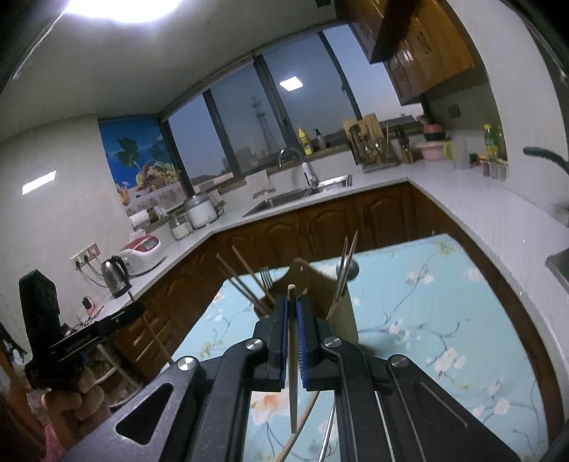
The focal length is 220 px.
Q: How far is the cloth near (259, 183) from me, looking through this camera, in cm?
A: 192 cm.
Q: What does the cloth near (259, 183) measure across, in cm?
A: About 22 cm.
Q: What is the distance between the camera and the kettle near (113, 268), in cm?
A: It's about 96 cm away.
